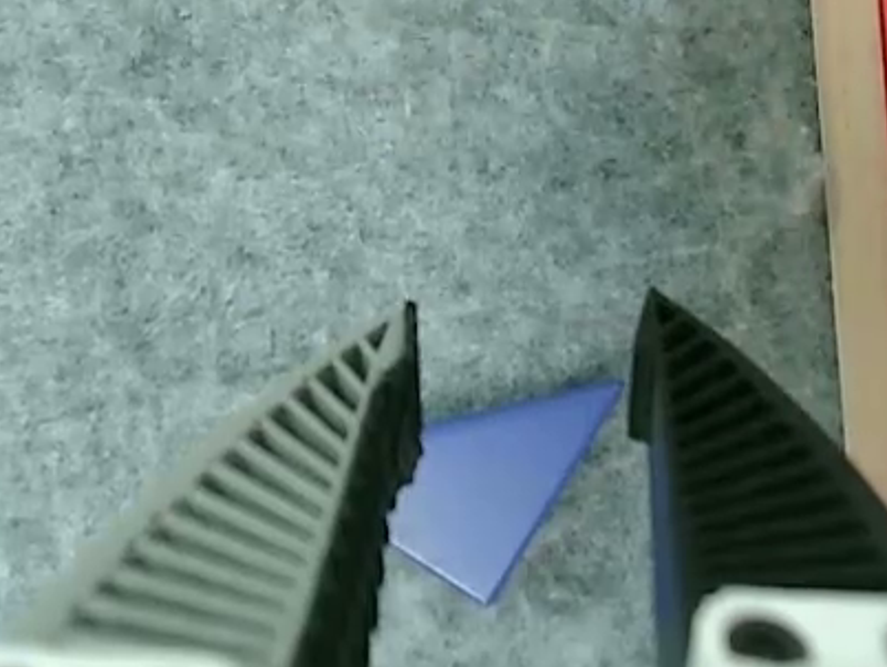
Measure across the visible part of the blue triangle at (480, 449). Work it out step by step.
True span ~ 2.5 cm
Edges: (437, 421), (556, 497)
Apparent span = sqrt((556 - 437)**2 + (497 - 421)**2) = 141 px
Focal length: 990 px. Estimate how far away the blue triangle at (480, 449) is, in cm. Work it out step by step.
Depth = focal length * true span / apparent span = 990 * 2.5 / 141 = 17.6 cm
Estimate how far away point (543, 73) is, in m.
0.183
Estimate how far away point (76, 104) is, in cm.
18.9
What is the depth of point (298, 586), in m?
0.082
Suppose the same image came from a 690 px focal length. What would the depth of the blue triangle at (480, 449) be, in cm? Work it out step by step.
Depth = focal length * true span / apparent span = 690 * 2.5 / 141 = 12.2 cm
